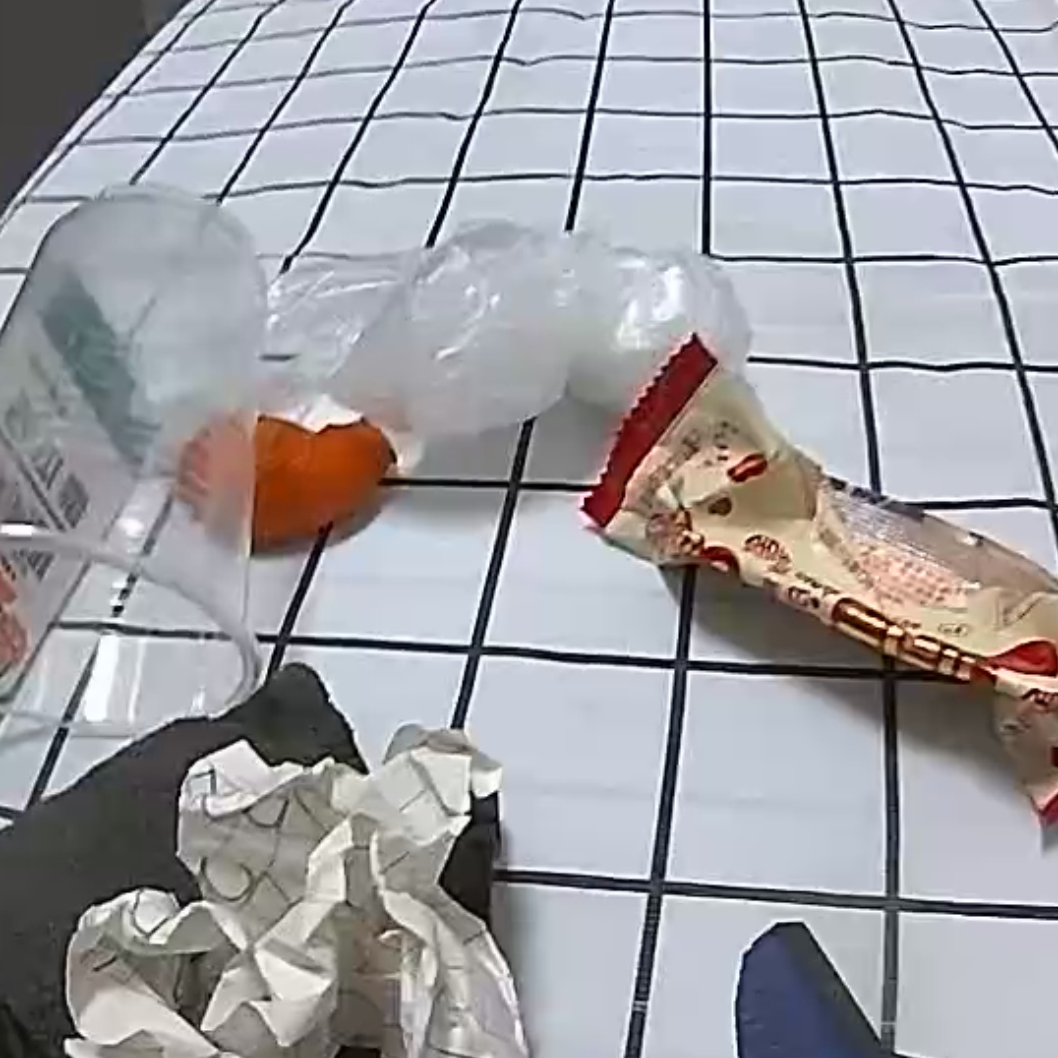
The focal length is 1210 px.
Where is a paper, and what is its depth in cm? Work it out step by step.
Position in the image: (319, 937)
Opposite edges: (67, 1043), (517, 1002)
Size in the image = √((517 - 67)² + (1043 - 1002)²) = 452 px
True size ≈ 5.4 cm
Distance from the camera = focal length · true size / size in the image = 1210 · 5.4 / 452 = 14.5 cm
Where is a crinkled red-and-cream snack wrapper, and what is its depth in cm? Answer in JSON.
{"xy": [701, 484], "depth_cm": 21.0}
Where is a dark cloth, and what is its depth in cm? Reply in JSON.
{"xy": [12, 901], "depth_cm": 17.3}
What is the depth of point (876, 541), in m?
0.211
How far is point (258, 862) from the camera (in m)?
0.143
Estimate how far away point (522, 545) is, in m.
0.245
